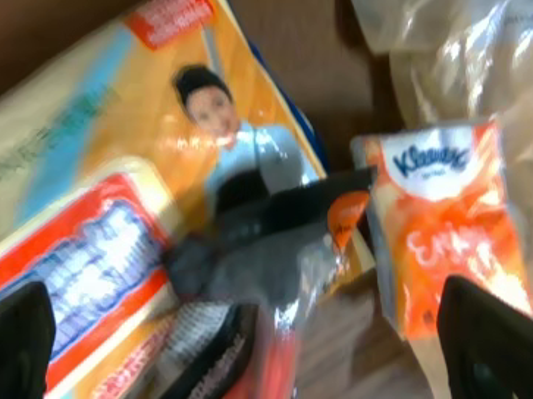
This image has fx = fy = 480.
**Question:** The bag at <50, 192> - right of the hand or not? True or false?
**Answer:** false

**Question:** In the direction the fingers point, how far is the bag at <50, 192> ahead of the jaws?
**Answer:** ~3.9 cm

